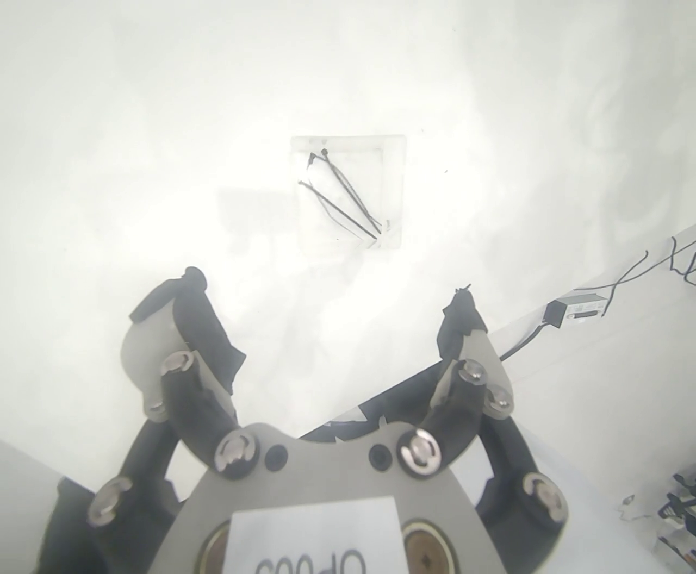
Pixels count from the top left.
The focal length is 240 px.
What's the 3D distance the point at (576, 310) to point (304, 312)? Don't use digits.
One hundred fifty-five centimetres.

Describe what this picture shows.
A robot gripper points toward a bright white surface where a clear square container holds a few thin black strips that look like cable ties, with some cables and a small box off to the right.

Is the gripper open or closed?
Open

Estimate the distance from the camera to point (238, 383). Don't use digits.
Twenty-nine centimetres.

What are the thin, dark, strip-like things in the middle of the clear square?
They look like black cable ties

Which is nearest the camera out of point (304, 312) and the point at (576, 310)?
Point (304, 312).

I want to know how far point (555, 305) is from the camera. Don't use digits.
One hundred twenty-one centimetres.

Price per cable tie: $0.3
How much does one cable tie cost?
$0.3

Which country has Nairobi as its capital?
Kenya

